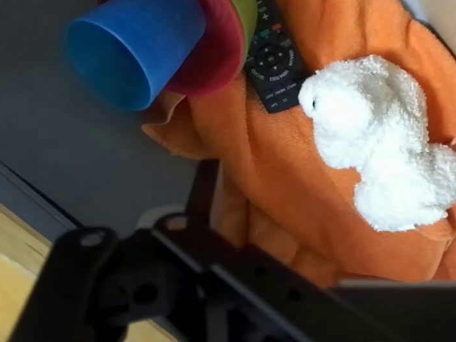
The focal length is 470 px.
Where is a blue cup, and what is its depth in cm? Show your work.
Position in the image: (133, 40)
Opposite edges: (99, 6), (177, 68)
Apparent size = sqrt((177 - 99)^2 + (68 - 6)^2) = 100 px
Actual size ≈ 6.4 cm
Depth = focal length * actual size / apparent size = 470 * 6.4 / 100 = 30.1 cm
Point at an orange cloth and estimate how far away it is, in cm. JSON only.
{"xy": [284, 209], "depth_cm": 52.3}
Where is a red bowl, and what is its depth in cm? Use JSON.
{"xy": [210, 69], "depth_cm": 36.1}
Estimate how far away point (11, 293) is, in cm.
25.3
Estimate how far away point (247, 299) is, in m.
0.08
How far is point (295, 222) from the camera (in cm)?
54.1
